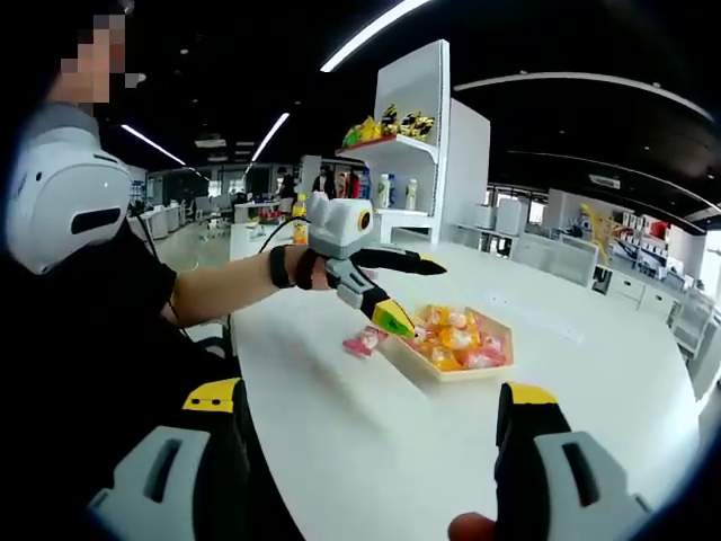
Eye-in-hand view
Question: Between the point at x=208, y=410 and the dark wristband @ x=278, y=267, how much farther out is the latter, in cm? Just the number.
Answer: 26.3

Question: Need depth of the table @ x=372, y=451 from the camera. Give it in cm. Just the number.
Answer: 18.4

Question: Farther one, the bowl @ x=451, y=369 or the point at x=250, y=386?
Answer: bowl @ x=451, y=369

